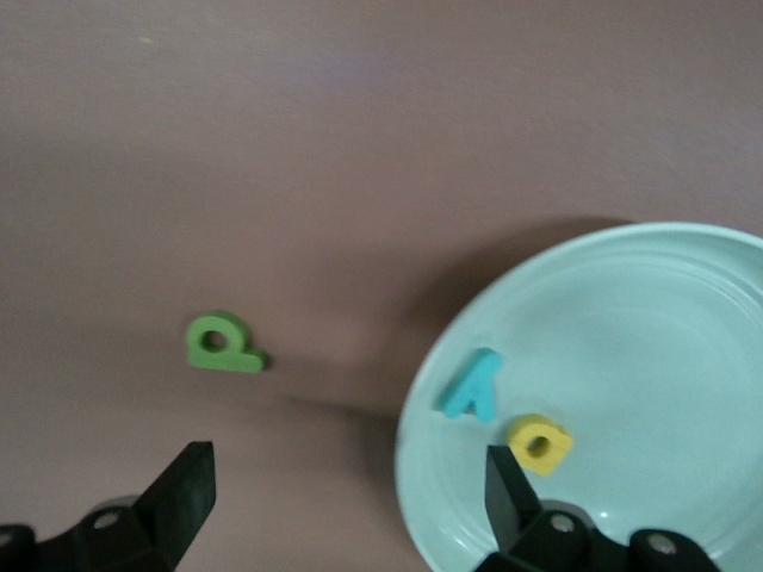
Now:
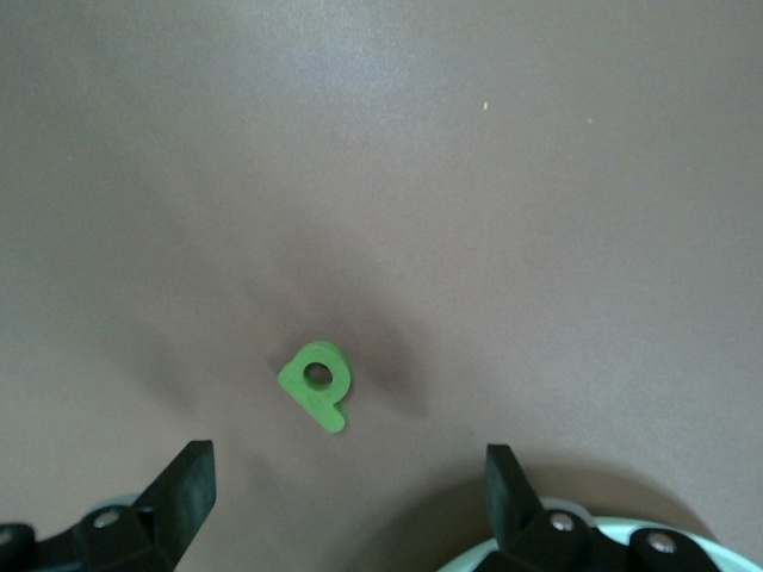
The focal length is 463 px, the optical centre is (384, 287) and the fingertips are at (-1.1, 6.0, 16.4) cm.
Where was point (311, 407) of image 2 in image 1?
[226, 365]
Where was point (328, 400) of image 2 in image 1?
[235, 352]
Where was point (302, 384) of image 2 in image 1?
[207, 354]
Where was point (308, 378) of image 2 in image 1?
[209, 346]
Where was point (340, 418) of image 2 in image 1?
[256, 358]
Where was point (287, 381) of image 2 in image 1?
[195, 360]
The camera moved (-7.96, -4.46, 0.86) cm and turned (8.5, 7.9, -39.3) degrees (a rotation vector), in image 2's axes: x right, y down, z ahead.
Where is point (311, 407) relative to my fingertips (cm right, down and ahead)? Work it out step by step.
Same point in image 1: (226, 365)
Lens distortion: small
Corrected for the turn = (226, 365) rotated by (-8.5, -7.9, 39.3) degrees = (113, 288)
Parallax in x = 113 - 311 = -198 px
Pixels from centre = 113 - 384 = -271 px
Depth = (focal length · move right - pixels from centre · move ahead) / parallax = (463 · (-7.96) - (-271) · 0.86) / (-198) = (-3685.48 - (-233.06)) / (-198) = -3452.42 / (-198) = 17.4 cm
Right of the camera = (x - centre x) · depth / focal length = (311 - 384) · 17.4 / 463 = -2.7 cm
Down from the camera = (y - centre y) · depth / focal length = (407 - 287) · 17.4 / 463 = 4.5 cm
From the fingertips = (right, down, depth) - fingertips = (-2.7, 4.5, 17.4) - (-1.1, 6.0, 16.4) = (-1.6, -1.5, 1.0) cm
Is that point where the fingertips would close? maybe
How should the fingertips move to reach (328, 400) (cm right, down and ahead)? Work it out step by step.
Same point in image 1: (235, 352)
Lens distortion: small
Corrected for the turn = (235, 352) rotated by (-8.5, -7.9, 39.3) degrees = (131, 283)
Parallax in x = 131 - 328 = -197 px
Pixels from centre = 131 - 384 = -253 px
Depth = (focal length · move right - pixels from centre · move ahead) / parallax = (463 · (-7.96) - (-253) · 0.86) / (-197) = (-3685.48 - (-217.58)) / (-197) = -3467.9 / (-197) = 17.6 cm
Right of the camera = (x - centre x) · depth / focal length = (328 - 384) · 17.6 / 463 = -2.1 cm
Down from the camera = (y - centre y) · depth / focal length = (400 - 287) · 17.6 / 463 = 4.3 cm
From the fingertips = (right, down, depth) - fingertips = (-2.1, 4.3, 17.6) - (-1.1, 6.0, 16.4) = (-1.0, -1.7, 1.2) cm
Is that point where the fingertips would close? maybe
